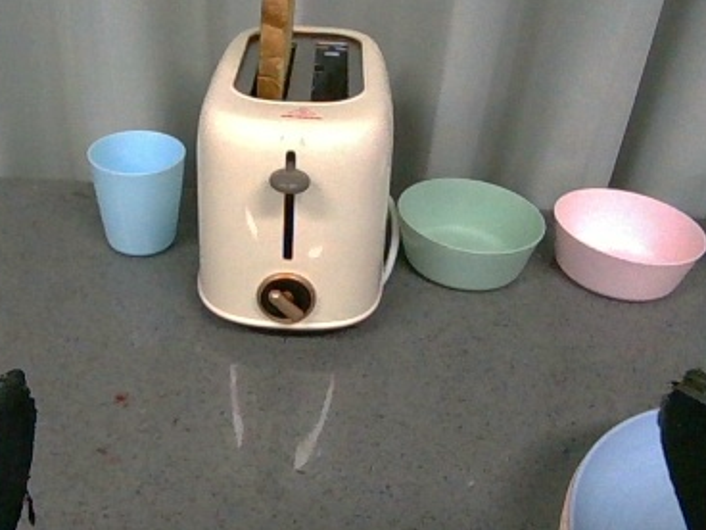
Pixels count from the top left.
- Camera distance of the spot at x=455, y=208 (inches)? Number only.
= 27.6
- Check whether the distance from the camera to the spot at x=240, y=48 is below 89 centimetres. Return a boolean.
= true
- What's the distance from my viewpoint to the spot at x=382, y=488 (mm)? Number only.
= 449
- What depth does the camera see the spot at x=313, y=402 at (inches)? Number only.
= 19.8
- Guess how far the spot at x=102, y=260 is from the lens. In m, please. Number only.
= 0.621
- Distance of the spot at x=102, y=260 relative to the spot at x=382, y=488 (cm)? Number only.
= 31.2
